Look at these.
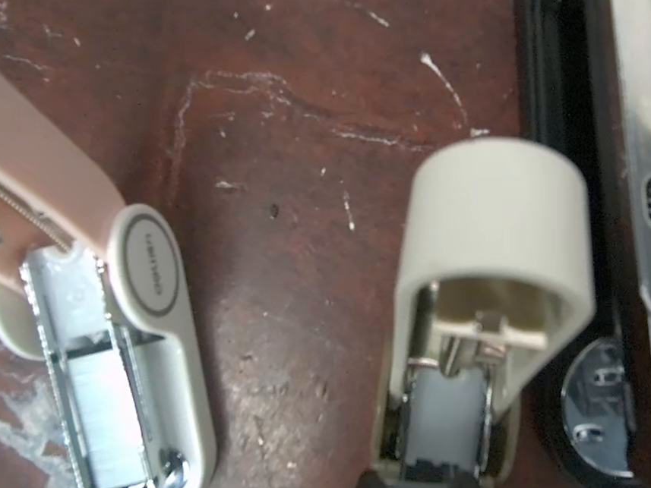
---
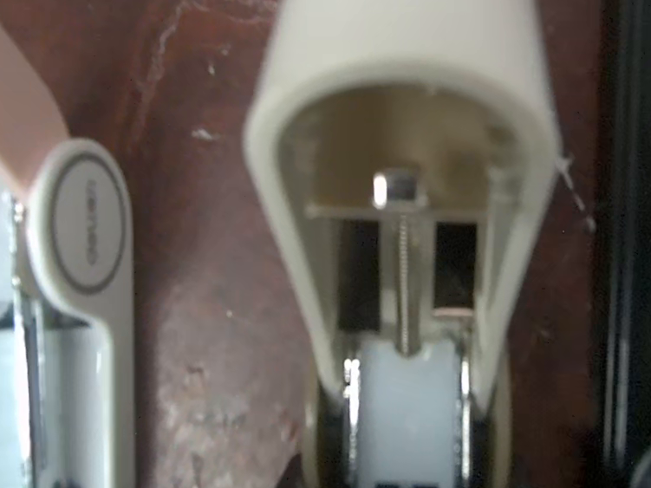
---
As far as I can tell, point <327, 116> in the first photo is 12 cm from the camera.
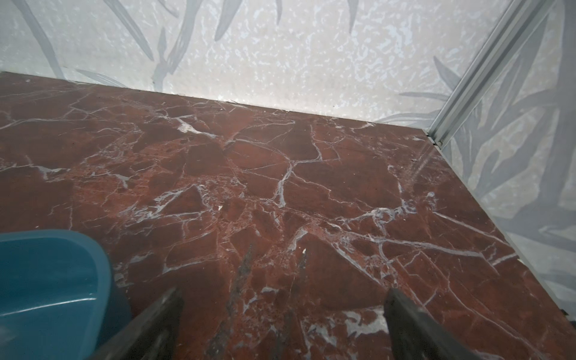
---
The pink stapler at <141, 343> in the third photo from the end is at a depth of 12 cm.
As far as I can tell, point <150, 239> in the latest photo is 20 cm from the camera.
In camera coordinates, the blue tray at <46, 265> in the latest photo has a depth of 13 cm.
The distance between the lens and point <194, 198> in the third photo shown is 23 cm.
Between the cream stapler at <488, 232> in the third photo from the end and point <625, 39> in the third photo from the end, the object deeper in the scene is point <625, 39> in the third photo from the end.
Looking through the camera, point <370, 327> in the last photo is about 17 cm away.
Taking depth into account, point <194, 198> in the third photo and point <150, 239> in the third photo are 6 cm apart.
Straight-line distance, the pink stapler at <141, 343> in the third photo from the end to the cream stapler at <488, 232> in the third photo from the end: 9 cm.
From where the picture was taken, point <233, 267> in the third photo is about 19 cm away.
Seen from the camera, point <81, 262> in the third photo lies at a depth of 13 cm.
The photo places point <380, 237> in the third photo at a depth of 23 cm.
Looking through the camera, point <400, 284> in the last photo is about 19 cm away.
